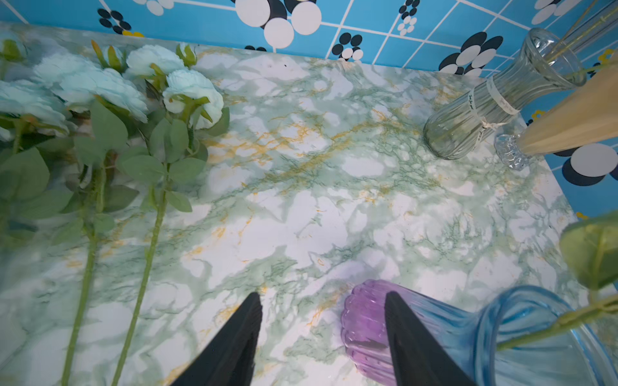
[INFO] the purple vase L/R of the fingertips: right
[INFO] the green stem at pixel (162, 205) from gripper fingertips: 0.250 m
[INFO] approach-axis distance from the fingertips to the purple vase: 0.014 m
[INFO] vertical TCP jog to the purple vase in wrist frame: down 0.074 m
